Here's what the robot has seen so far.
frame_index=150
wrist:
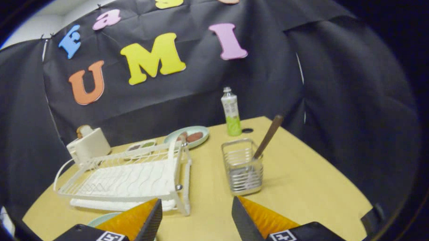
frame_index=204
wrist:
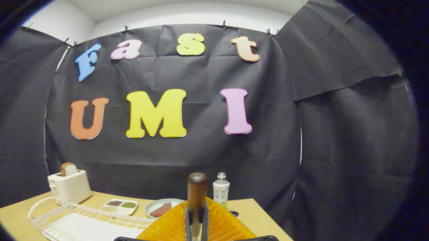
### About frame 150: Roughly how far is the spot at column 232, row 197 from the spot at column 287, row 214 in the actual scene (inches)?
Somewhere around 5.0 in.

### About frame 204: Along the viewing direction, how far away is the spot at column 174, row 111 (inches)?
I'd estimate 32.8 in.

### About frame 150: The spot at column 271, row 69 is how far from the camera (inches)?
Roughly 33.2 in from the viewpoint.

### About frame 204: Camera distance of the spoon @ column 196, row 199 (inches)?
About 3.9 in from the camera.

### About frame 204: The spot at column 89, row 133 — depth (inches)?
Maybe 28.1 in.

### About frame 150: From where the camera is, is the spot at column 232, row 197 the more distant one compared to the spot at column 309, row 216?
Yes

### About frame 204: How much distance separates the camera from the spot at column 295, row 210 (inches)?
27.4 in.

